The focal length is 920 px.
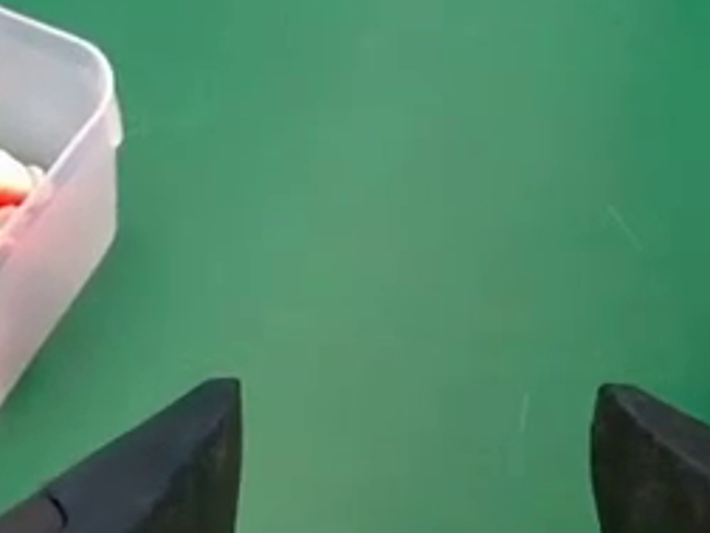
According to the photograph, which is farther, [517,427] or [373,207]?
[373,207]

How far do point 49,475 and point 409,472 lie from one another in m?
0.101

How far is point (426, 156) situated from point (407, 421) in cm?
9.6

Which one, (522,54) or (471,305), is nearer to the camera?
(471,305)

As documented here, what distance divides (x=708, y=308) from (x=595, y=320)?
0.038 m

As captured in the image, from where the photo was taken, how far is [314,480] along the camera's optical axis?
25.7cm

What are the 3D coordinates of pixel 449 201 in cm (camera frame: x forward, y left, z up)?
(30.7, -3.1, 2.2)

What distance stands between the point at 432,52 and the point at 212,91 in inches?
3.26

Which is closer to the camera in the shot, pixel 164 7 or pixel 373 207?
pixel 373 207

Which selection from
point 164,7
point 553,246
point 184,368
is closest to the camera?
point 184,368

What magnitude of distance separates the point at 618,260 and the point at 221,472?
231 mm

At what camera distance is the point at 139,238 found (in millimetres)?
290

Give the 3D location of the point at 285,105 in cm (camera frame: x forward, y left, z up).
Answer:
(32.1, 2.4, 5.6)

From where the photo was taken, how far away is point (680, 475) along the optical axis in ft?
0.264

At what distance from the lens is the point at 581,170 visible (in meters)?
0.319

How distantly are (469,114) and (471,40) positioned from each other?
3.5 cm

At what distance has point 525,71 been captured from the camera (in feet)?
1.112

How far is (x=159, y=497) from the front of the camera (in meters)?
0.076

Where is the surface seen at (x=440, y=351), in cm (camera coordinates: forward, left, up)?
(28.0, -2.6, -2.6)

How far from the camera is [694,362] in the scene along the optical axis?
0.939 feet

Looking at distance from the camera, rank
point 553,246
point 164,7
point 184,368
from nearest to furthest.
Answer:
point 184,368
point 553,246
point 164,7

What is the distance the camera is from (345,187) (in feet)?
1.004

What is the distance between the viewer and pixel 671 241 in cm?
30.8
